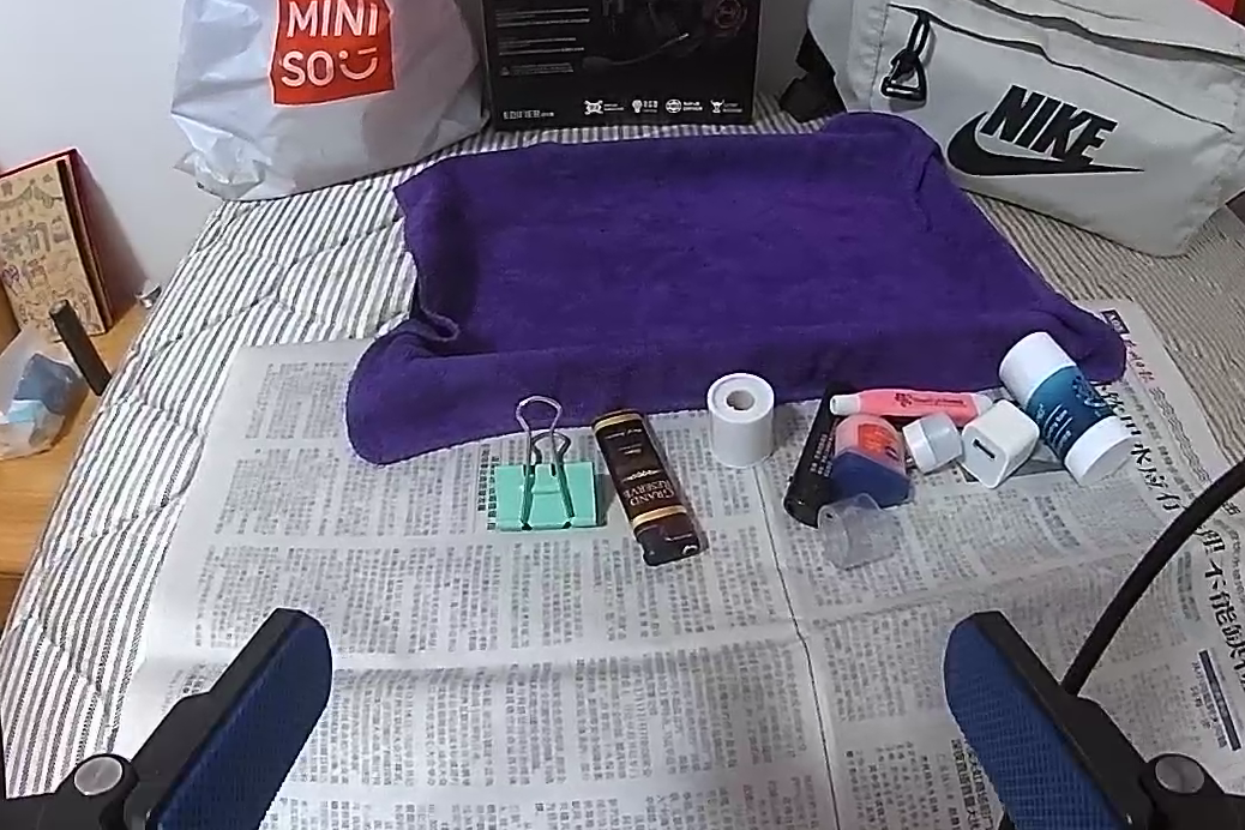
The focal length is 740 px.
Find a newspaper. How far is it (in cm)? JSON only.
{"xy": [531, 774], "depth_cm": 22.2}
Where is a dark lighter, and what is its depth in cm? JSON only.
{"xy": [648, 488], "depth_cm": 30.4}
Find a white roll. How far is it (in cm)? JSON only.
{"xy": [744, 420], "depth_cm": 30.3}
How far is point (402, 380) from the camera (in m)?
0.314
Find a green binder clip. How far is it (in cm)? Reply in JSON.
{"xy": [546, 492], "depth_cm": 30.0}
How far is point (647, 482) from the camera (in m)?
0.306
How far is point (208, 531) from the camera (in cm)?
29.3
